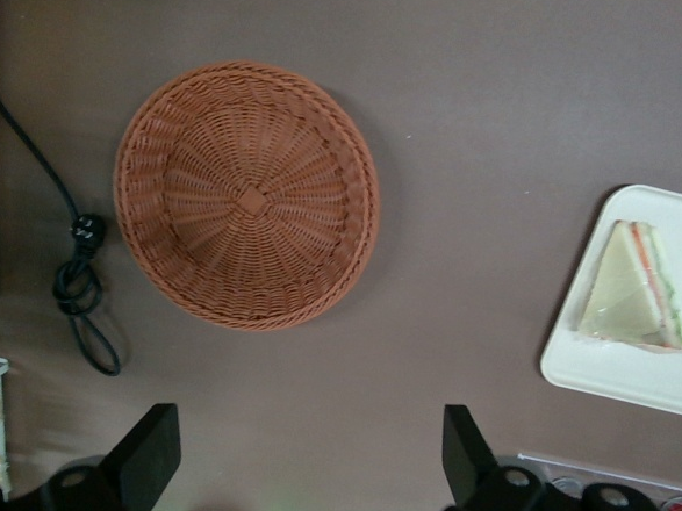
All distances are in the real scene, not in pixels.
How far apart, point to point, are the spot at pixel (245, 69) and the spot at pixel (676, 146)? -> 0.470m.
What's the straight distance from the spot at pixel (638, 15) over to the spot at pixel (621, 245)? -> 0.240m.
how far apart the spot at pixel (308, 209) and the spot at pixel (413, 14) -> 0.235m.
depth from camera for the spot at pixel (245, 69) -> 0.454m.
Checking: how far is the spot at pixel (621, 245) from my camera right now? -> 0.512m.
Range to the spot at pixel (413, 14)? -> 0.476m.
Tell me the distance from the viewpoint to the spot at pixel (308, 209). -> 0.524m.
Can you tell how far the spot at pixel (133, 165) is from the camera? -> 0.500m.
